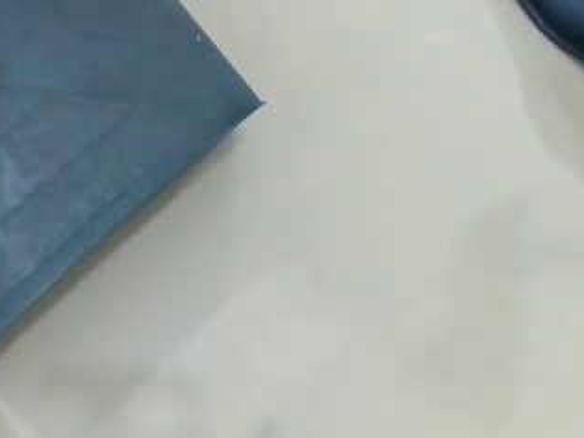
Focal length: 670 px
(1) Looking at this photo, what's the depth of the point at (104, 296)?
Solution: 0.388 m
(2) Looking at this photo, what's the depth of the point at (65, 364)?
Solution: 0.372 m
(3) Looking at this photo, what's the depth of the point at (112, 405)?
Solution: 0.370 m
(4) Looking at this photo, what's the depth of the point at (568, 232)?
Solution: 0.460 m
